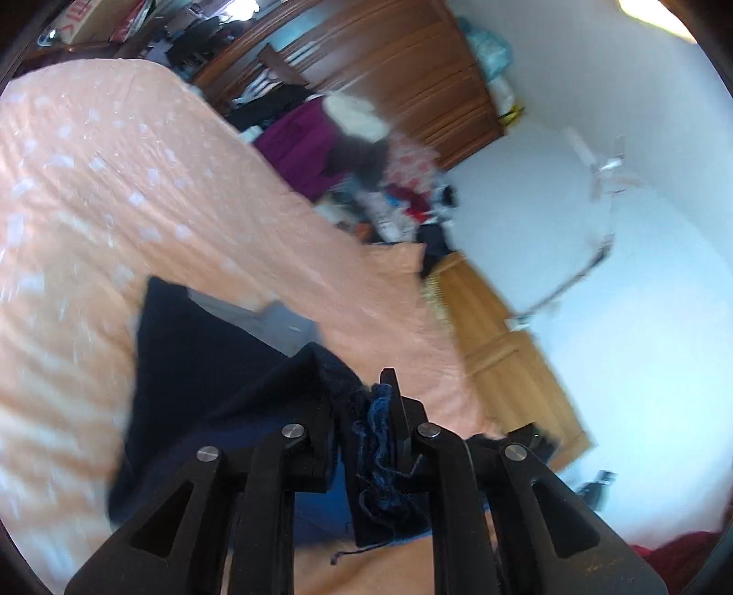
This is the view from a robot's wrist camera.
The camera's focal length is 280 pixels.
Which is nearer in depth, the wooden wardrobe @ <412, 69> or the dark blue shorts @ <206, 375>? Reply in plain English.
Closer: the dark blue shorts
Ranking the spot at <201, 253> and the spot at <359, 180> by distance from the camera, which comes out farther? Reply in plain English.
The spot at <359, 180>, by depth.
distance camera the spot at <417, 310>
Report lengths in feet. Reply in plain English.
4.4 feet or so.
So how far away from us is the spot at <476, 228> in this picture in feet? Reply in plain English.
About 6.2 feet from the camera.
